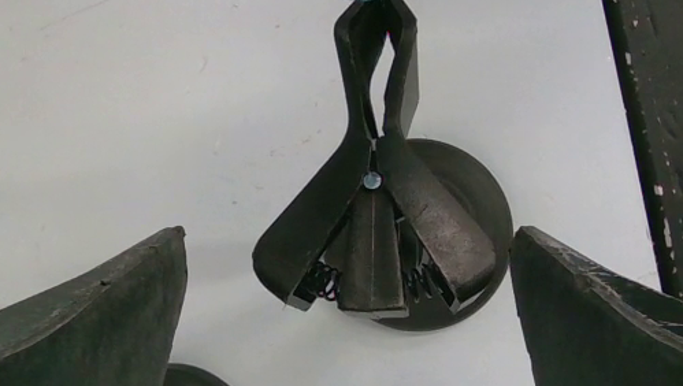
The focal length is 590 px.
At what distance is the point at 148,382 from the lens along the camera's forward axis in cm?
12.3

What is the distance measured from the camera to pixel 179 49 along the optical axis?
37.6cm

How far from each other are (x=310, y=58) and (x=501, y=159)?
0.131 meters

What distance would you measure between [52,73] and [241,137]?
140 mm

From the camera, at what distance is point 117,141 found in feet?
1.247

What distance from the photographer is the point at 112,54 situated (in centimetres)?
38.4

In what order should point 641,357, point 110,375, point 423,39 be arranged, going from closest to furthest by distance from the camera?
1. point 641,357
2. point 110,375
3. point 423,39

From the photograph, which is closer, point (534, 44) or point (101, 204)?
point (534, 44)

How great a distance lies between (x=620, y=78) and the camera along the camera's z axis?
331 millimetres

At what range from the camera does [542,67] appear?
33.7 cm

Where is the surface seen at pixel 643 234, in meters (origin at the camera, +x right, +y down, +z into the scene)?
(0.169, 0.023, 0.324)

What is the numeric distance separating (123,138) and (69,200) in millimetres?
54

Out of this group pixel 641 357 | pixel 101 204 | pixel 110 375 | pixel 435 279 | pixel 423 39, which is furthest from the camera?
pixel 101 204

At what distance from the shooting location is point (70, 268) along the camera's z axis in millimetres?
381

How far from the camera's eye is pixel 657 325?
3.32 inches

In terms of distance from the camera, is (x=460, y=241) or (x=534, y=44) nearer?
(x=460, y=241)

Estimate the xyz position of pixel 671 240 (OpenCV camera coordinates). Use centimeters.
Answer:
(18.2, 2.6, 32.0)

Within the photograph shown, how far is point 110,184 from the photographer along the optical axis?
37.9 cm

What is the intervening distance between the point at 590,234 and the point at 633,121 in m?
0.069

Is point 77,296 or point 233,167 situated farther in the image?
point 233,167

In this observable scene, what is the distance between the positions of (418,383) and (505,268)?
83 mm

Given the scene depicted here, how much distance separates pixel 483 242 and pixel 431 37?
0.824ft

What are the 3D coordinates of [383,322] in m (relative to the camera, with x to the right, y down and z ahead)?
(0.024, 0.073, 0.338)
